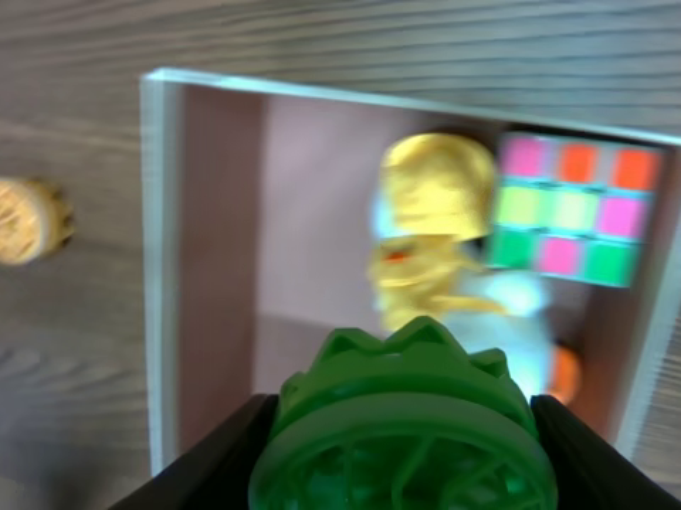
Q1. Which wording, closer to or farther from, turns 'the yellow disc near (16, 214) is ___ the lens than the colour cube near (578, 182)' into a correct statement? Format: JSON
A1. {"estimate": "farther from"}

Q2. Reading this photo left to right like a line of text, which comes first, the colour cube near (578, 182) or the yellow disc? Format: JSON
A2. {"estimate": "the yellow disc"}

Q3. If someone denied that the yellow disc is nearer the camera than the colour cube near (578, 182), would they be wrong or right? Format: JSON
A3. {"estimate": "right"}

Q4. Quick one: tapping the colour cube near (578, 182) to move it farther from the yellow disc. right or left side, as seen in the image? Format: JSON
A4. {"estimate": "left"}

